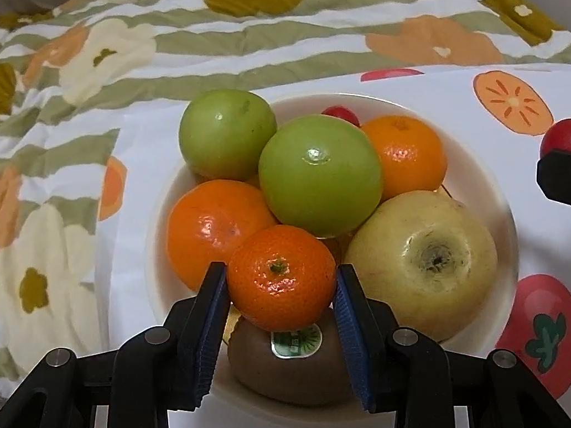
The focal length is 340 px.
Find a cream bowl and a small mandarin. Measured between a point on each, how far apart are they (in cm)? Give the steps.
Cream bowl: pixel (495, 202), depth ≈ 16.5 cm
Small mandarin: pixel (280, 277), depth ≈ 10.2 cm
Difference in the image plane ≈ 12.2 cm
Depth difference = 16.5 - 10.2 = 6.3 cm
Distance = √(difference in the image plane² + depth difference²) = √(12.2² + 6.3²) = 13.7 cm
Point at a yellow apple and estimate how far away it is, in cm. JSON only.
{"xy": [423, 262], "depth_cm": 12.0}
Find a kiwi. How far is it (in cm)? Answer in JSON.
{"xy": [290, 368], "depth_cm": 12.1}
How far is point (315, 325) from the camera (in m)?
0.129
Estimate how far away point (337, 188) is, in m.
0.133
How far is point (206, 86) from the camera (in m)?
0.584
